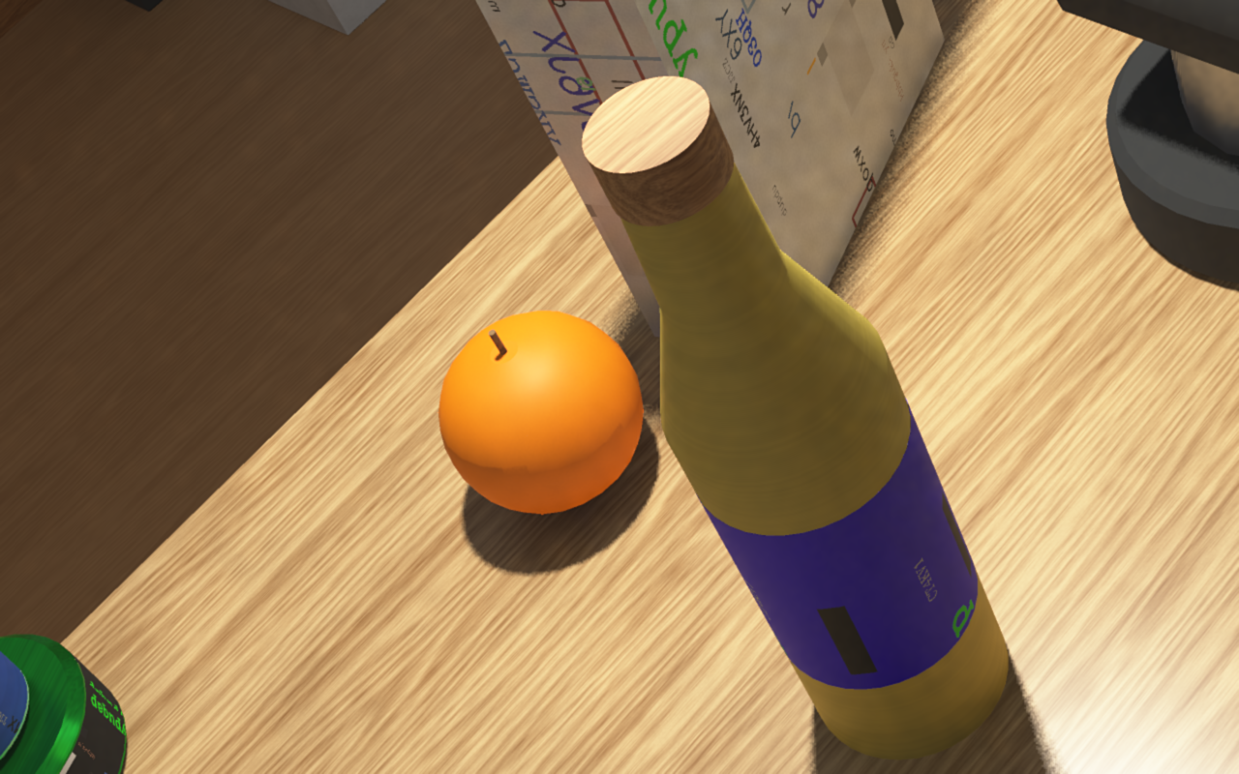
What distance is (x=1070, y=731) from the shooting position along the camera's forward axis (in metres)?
0.571

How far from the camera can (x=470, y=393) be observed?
65.9 centimetres

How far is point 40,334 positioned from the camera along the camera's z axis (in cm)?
250.5

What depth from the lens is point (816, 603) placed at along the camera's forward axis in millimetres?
527

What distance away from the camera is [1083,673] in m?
0.581

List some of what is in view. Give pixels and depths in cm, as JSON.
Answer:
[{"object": "bottle", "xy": [799, 441], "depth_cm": 48.2}]

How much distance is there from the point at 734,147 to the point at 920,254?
0.099 m

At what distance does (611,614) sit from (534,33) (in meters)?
0.190

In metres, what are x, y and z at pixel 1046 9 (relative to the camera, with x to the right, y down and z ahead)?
(0.164, -0.145, 0.770)

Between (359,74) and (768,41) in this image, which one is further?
(359,74)

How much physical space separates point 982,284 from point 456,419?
18.7 centimetres

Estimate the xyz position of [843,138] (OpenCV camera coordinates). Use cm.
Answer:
(8.0, -8.9, 71.4)

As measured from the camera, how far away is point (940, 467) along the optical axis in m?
0.648

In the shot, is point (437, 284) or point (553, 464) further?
point (437, 284)

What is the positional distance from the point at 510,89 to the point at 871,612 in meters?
2.003

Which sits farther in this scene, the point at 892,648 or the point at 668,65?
the point at 668,65

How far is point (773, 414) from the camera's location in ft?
1.570

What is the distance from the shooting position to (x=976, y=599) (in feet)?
1.844
